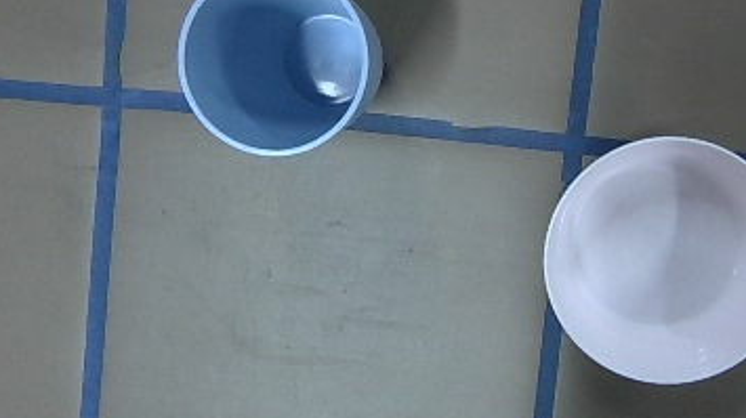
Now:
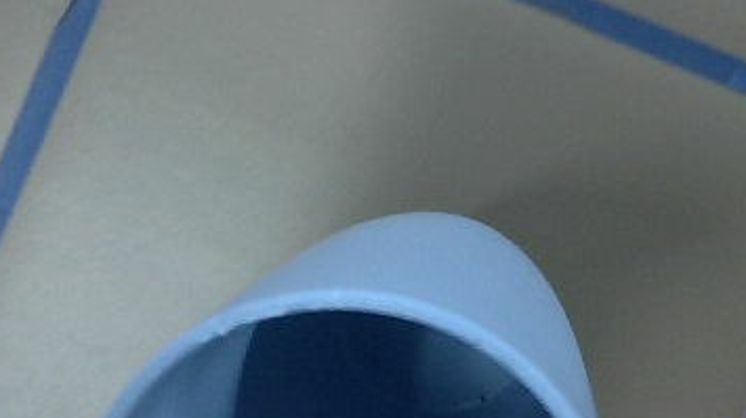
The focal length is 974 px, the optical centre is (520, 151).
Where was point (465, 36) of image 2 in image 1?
out of view
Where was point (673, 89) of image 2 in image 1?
out of view
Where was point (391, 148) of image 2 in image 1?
out of view
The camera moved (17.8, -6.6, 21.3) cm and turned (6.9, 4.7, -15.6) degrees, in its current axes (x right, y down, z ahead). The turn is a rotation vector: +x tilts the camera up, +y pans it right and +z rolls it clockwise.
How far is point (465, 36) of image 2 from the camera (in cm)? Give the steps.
Match in image 1: out of view, so can't triangulate
Estimated depth: about 29.9 cm
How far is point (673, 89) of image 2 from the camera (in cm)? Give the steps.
Match in image 1: out of view, so can't triangulate
Estimated depth: about 30.2 cm
